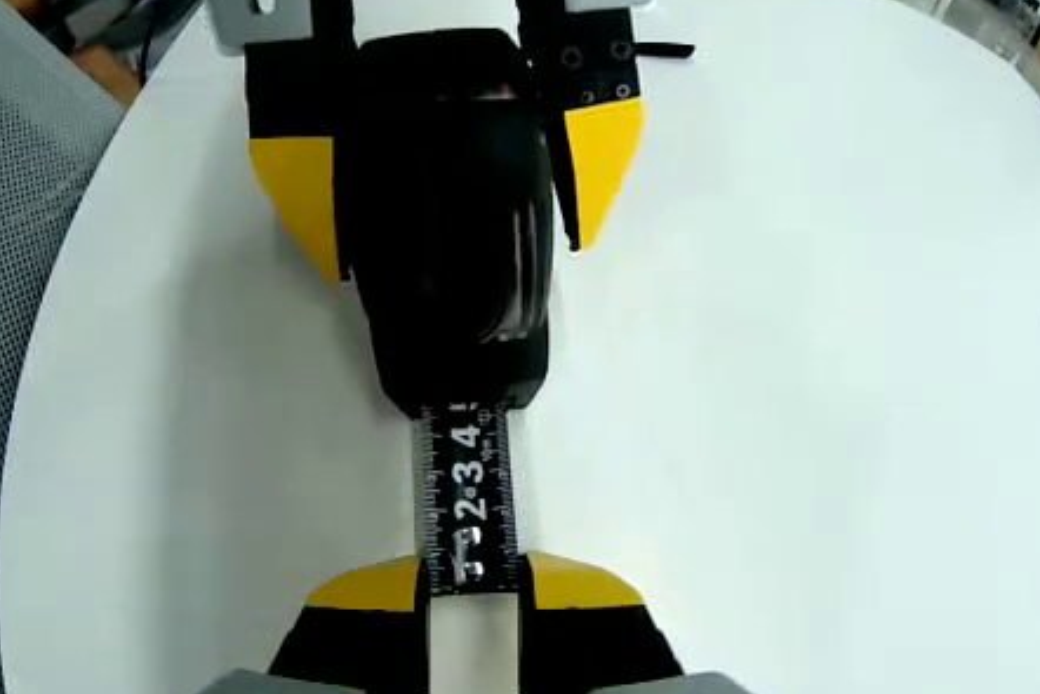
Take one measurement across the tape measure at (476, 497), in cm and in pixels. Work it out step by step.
Physical size ≈ 2.4 cm
Endpoints: (418, 501), (512, 495)
Size in pixels = sqrt((512 - 418)^2 + (501 - 495)^2) = 94 px
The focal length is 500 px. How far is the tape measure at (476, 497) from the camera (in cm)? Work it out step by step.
Distance from the camera = focal length * physical size / size in pixels = 500 * 2.4 / 94 = 12.8 cm
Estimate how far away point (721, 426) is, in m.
0.135
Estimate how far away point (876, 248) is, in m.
0.166
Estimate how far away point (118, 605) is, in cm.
11.1
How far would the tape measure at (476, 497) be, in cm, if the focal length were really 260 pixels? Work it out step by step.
Distance from the camera = focal length * physical size / size in pixels = 260 * 2.4 / 94 = 6.6 cm
